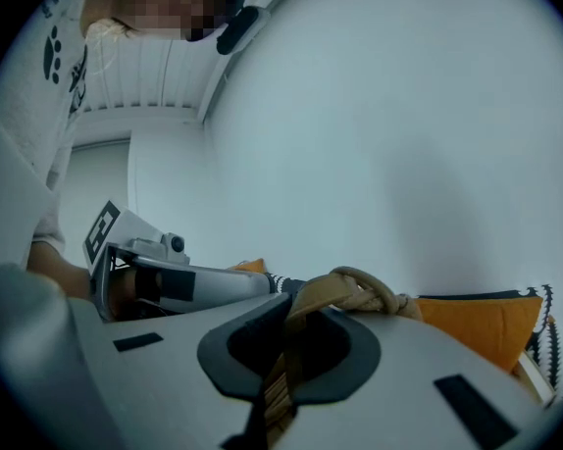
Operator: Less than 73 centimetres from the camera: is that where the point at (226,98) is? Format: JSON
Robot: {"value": false}
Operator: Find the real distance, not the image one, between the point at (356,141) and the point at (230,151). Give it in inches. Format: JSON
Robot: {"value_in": 49.2}
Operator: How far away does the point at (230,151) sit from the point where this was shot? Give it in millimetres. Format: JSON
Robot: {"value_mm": 1364}
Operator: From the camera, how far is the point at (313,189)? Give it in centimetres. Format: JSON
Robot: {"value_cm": 72.4}
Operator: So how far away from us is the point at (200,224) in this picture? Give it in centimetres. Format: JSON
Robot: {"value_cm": 183.1}
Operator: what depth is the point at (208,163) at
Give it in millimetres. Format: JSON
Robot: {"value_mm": 1898}
